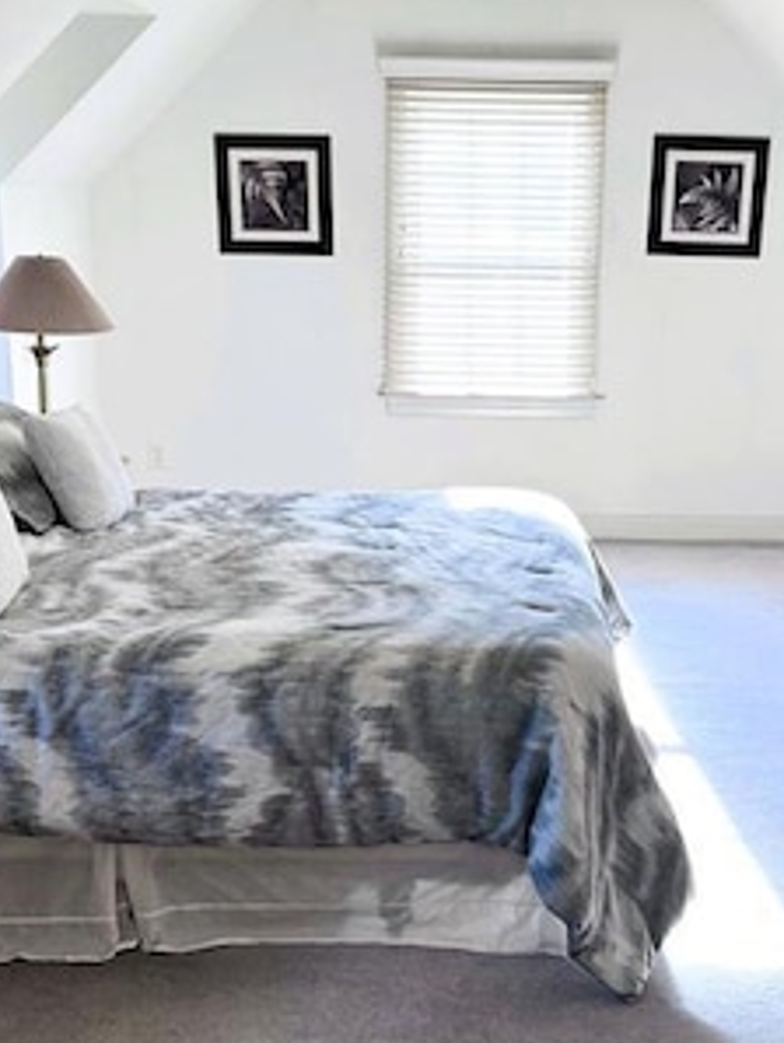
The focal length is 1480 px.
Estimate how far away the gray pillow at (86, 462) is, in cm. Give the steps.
Edges: (53, 410), (112, 526)
Actual size ≈ 34.2 cm
Size in pixels = √((112 − 53)² + (526 − 410)²) = 130 px
Distance = focal length × actual size / size in pixels = 1480 × 34.2 / 130 = 389.4 cm
